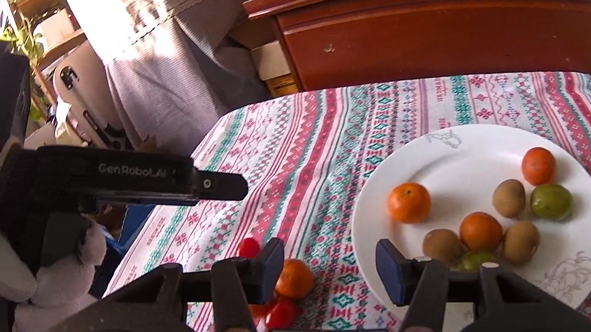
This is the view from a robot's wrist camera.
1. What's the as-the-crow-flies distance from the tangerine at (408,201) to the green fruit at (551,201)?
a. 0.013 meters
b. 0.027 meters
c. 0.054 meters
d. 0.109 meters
d.
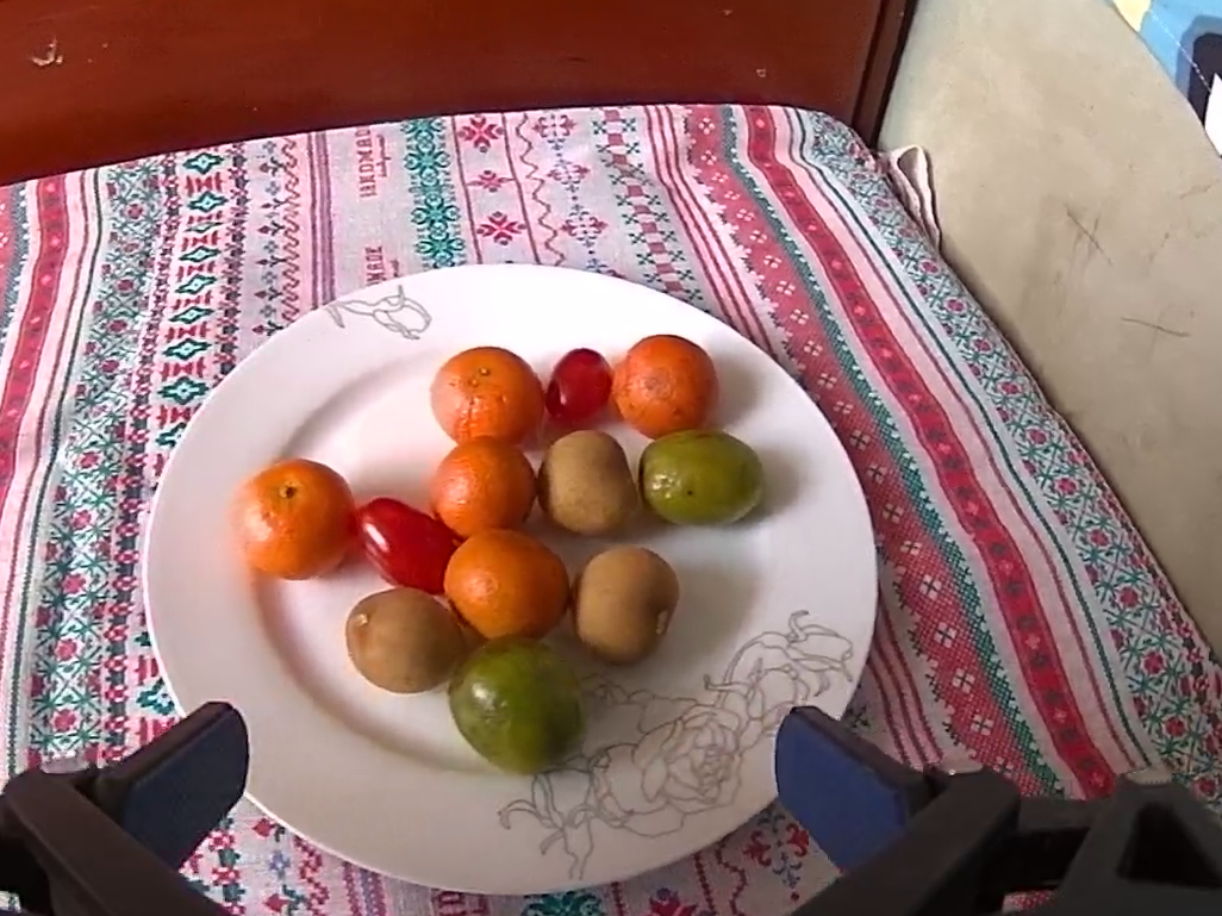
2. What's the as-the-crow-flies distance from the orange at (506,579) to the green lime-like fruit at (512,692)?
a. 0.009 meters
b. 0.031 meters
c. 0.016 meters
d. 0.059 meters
b.
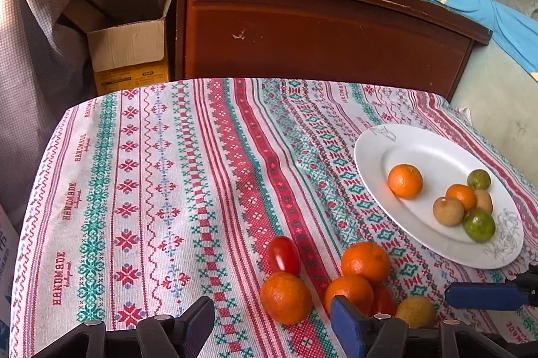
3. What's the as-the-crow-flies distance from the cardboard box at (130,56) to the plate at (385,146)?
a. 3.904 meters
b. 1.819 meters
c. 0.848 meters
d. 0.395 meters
d.
